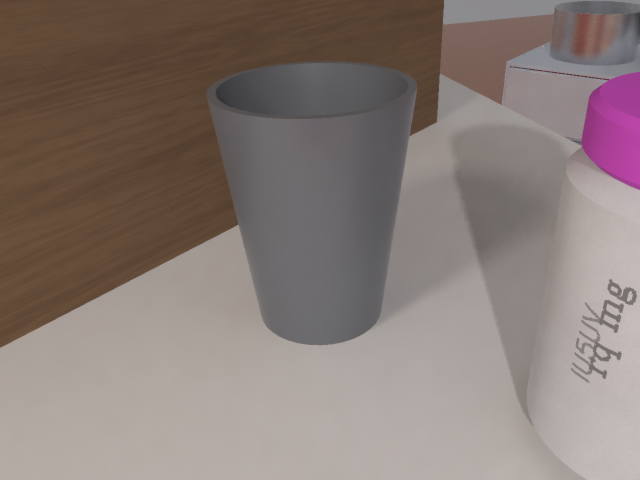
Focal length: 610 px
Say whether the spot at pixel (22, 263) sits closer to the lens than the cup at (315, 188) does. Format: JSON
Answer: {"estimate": false}
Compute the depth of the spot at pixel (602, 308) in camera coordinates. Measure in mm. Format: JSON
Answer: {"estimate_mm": 146}
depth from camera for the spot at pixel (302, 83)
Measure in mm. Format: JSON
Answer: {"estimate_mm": 239}
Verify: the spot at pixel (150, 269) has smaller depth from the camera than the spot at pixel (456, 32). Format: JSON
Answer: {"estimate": true}
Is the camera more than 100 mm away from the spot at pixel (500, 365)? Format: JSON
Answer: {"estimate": true}
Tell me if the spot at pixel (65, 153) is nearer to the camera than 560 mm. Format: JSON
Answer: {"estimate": true}
